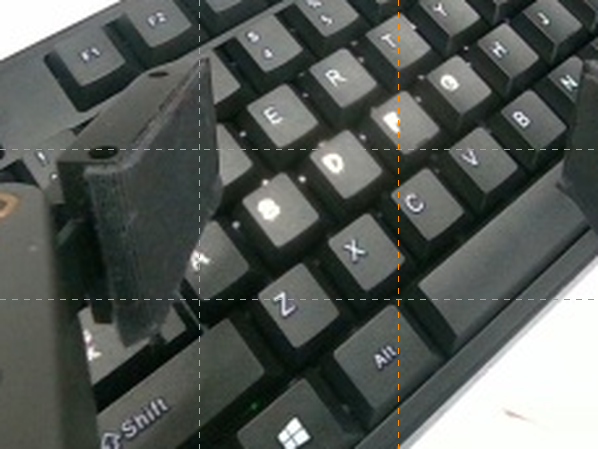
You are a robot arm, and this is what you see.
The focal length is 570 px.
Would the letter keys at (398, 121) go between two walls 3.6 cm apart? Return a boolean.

True

